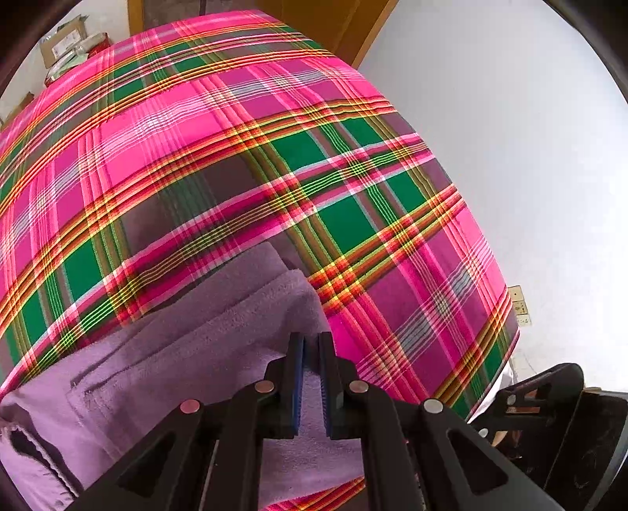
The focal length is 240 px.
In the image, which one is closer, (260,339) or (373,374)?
(260,339)

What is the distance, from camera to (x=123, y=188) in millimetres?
137

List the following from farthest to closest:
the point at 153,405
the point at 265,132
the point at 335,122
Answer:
the point at 335,122 → the point at 265,132 → the point at 153,405

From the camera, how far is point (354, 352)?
0.163m

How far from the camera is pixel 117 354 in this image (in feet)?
0.331

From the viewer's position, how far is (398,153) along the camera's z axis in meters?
0.218

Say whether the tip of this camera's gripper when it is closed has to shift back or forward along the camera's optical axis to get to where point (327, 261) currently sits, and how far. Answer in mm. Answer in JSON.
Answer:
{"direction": "forward", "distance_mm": 41}

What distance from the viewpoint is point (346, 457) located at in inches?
5.38

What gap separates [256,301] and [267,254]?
0.029 metres

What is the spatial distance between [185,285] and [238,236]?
4.8cm

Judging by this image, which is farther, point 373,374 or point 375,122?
point 375,122

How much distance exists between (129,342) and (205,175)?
12.8 centimetres

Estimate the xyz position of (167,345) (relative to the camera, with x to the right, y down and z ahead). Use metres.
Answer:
(-0.078, 0.037, 0.110)

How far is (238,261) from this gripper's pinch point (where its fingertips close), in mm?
59

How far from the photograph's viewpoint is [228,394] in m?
0.115

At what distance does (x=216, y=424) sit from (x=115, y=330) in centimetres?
11.8

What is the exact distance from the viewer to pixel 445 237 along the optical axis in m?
0.213

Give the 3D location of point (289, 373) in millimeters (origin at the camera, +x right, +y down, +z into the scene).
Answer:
(-9, 37, 87)

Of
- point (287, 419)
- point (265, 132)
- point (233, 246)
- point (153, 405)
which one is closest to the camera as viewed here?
point (287, 419)

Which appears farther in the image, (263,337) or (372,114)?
(372,114)

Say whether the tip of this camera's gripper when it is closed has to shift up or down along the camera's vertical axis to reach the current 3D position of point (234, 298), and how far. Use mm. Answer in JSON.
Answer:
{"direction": "up", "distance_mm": 23}

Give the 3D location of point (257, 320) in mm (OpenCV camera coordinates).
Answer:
(-29, 23, 124)

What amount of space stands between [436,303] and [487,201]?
35.34 inches

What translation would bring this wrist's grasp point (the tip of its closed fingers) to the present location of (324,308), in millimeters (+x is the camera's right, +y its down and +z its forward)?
(9, -13, 33)

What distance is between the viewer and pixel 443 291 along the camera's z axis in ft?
0.650

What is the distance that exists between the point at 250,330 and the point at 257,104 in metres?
0.203

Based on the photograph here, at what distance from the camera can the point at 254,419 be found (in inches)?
2.35
